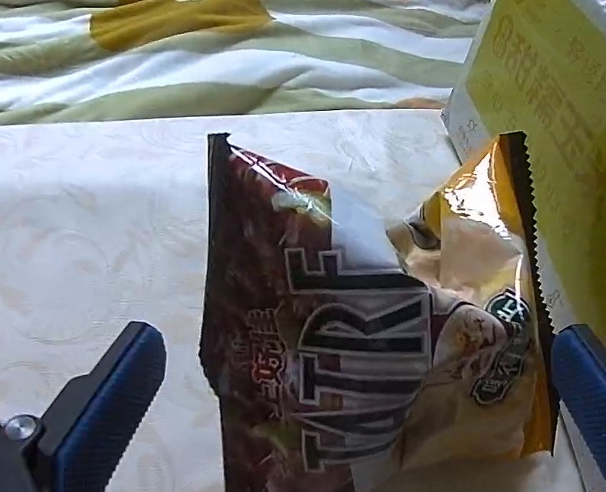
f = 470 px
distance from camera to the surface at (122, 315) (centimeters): 17
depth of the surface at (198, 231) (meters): 0.19
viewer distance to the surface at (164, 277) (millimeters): 180
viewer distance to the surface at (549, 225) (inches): 6
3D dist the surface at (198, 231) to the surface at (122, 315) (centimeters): 5
